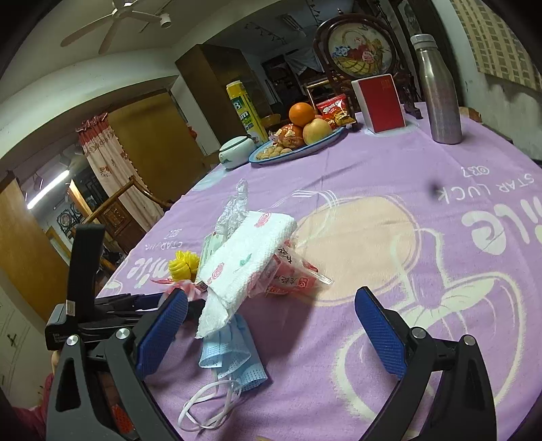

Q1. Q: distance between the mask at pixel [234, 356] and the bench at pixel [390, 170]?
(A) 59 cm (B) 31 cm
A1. B

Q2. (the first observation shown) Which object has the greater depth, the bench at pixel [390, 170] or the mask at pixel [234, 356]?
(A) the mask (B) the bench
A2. B

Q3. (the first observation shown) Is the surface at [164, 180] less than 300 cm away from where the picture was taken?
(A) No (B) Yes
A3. B

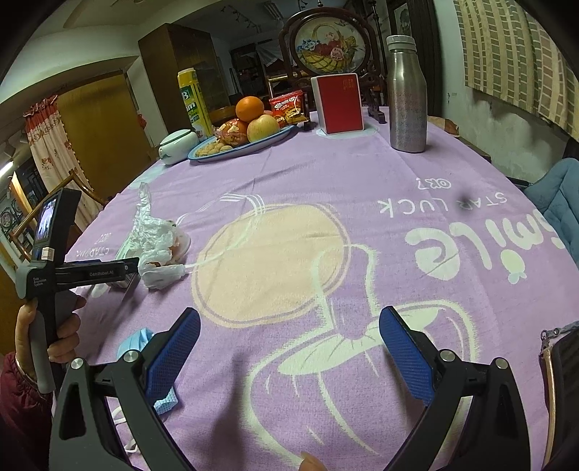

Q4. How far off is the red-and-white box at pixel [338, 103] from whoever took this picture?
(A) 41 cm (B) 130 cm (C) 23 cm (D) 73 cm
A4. A

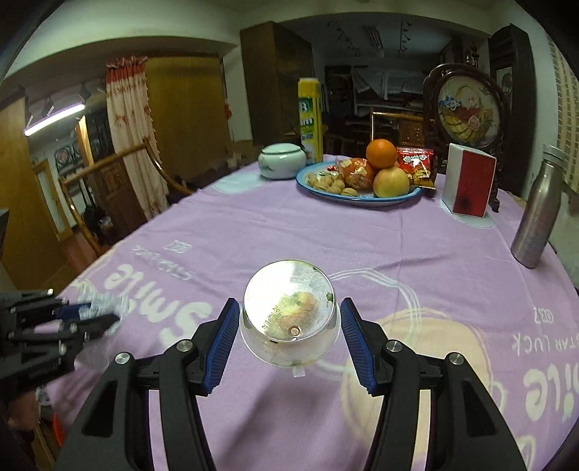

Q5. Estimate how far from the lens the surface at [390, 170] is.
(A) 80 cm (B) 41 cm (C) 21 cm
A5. B

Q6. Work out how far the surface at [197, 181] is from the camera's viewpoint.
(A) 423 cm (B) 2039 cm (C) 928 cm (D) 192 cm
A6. D

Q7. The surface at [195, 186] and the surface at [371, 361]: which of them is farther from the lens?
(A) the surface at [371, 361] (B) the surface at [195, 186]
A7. B

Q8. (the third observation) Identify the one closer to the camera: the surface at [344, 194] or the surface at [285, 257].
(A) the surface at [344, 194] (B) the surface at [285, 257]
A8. B

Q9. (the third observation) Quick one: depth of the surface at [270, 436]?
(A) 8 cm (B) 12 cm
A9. B

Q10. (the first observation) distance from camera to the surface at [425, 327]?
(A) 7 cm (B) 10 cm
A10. B

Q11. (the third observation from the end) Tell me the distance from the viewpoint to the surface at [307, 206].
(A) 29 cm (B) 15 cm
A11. A

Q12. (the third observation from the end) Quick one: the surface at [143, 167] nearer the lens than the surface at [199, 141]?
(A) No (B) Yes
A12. B

